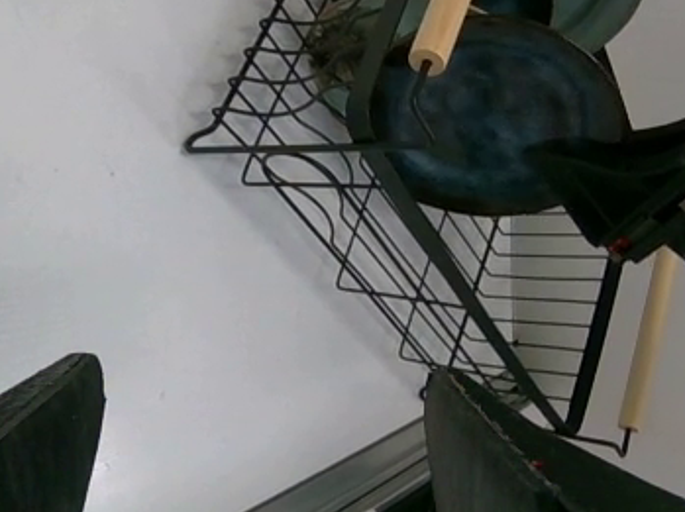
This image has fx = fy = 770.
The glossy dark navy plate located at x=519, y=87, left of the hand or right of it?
right
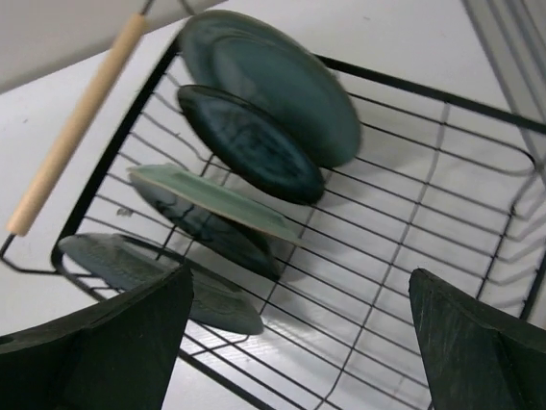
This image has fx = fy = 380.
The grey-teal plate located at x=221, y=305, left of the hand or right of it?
left
